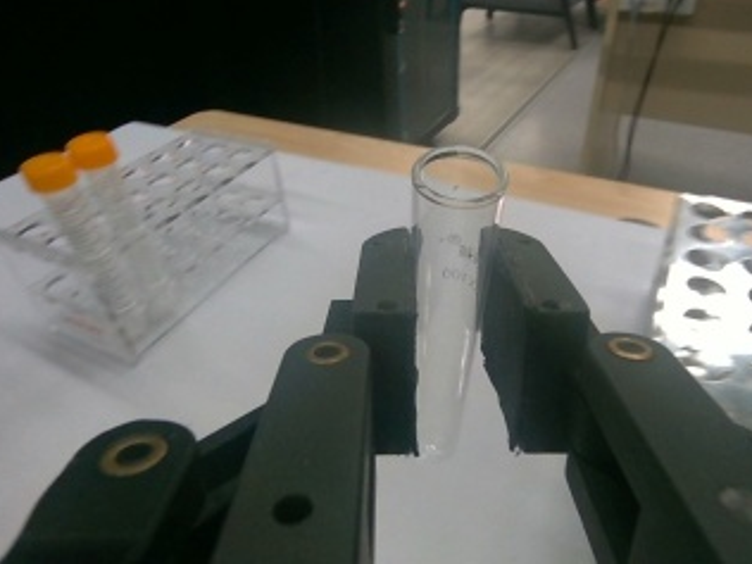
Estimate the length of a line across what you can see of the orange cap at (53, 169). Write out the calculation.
True size ≈ 1.9 cm
Opposite edges: (29, 182), (69, 162)
Size in pixels = √((69 - 29)² + (182 - 162)²) = 45 px
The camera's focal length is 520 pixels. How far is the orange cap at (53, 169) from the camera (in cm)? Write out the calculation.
Distance = focal length · true size / size in pixels = 520 · 1.9 / 45 = 22.0 cm
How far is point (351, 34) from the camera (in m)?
1.404
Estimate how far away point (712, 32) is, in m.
1.210
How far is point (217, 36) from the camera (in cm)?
122.5
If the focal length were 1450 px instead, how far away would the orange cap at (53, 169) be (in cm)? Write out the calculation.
Distance = focal length · true size / size in pixels = 1450 · 1.9 / 45 = 61.2 cm
